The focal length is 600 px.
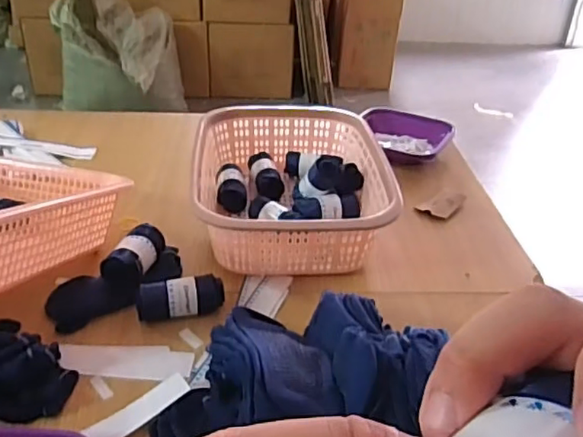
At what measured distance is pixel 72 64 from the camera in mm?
2732

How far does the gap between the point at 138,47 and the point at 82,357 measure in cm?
236.8

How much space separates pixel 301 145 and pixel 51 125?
0.515 m

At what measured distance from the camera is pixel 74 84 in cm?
275.8

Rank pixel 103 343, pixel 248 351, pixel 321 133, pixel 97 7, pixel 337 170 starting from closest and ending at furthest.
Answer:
pixel 248 351 < pixel 103 343 < pixel 337 170 < pixel 321 133 < pixel 97 7

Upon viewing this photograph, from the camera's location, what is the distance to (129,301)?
0.729 m

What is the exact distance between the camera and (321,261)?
772mm

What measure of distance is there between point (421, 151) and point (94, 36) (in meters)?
2.057

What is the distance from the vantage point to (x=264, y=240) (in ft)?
2.442

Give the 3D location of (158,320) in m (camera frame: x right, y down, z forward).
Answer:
(-0.157, 0.121, 0.708)

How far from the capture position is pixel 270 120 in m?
1.026

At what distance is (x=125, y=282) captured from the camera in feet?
2.399

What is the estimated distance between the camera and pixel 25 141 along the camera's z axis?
1070 mm

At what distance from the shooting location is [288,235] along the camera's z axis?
74.2 cm

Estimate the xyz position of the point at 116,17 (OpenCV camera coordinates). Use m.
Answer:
(-0.793, -0.916, 2.711)

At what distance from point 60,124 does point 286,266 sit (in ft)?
2.190

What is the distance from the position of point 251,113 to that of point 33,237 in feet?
1.568

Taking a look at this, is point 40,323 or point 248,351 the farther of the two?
point 40,323

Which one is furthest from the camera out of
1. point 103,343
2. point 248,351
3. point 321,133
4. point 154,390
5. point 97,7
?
point 97,7

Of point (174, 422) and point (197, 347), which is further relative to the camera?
point (197, 347)

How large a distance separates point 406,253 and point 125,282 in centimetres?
39.4

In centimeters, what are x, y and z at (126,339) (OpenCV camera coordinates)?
(-19.1, 14.0, 68.9)

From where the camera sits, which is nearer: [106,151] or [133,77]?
[106,151]
